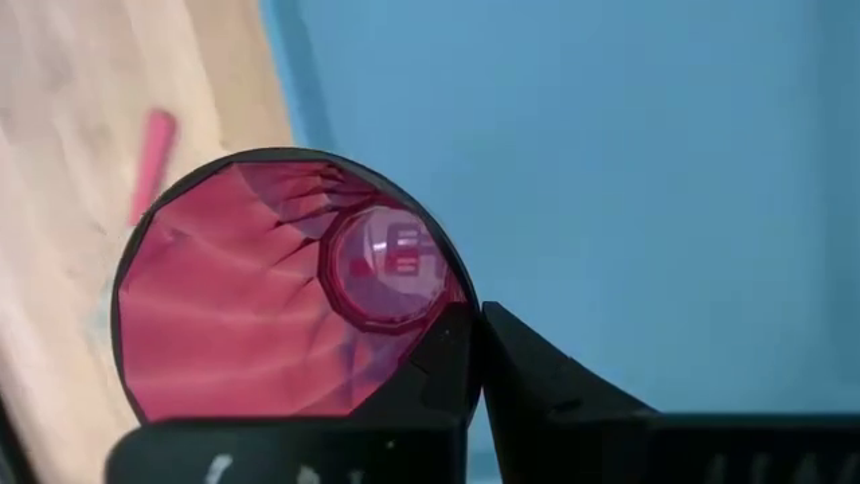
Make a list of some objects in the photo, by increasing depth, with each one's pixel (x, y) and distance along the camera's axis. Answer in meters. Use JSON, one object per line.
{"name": "blue tray", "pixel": [667, 192], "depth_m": 0.304}
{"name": "pink utensil handle", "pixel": [160, 124], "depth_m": 0.337}

